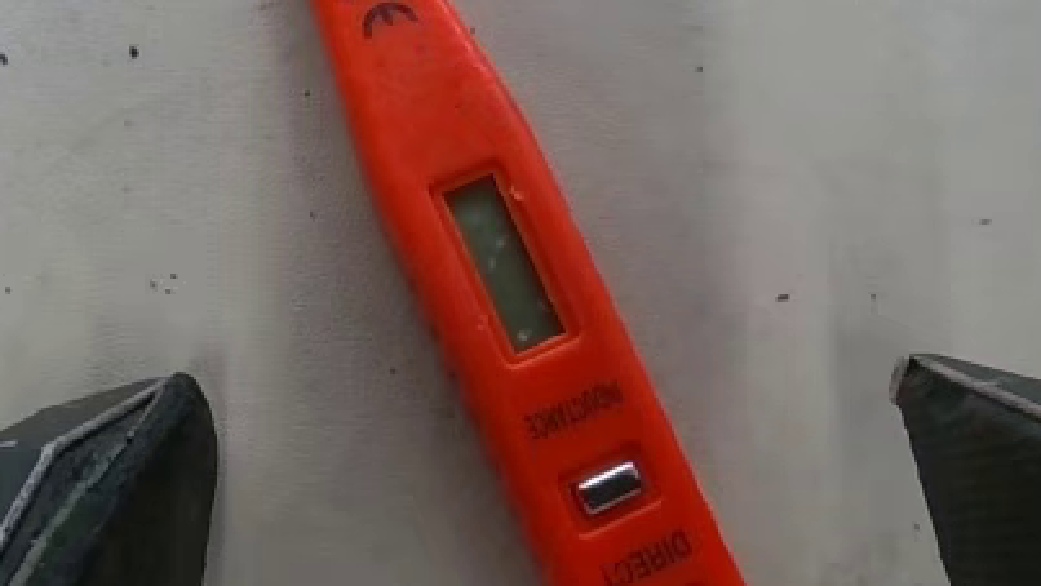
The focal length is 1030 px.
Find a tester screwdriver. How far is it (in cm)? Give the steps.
Pixel: (507, 267)
Edges: (399, 254), (557, 183)
Apparent span = sqrt((557 - 399)**2 + (254 - 183)**2) = 173 px
Real span ~ 1.6 cm
Distance = focal length * real span / apparent span = 1030 * 1.6 / 173 = 9.5 cm
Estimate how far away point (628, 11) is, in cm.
10.9
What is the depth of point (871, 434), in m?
0.110
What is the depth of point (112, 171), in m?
0.100
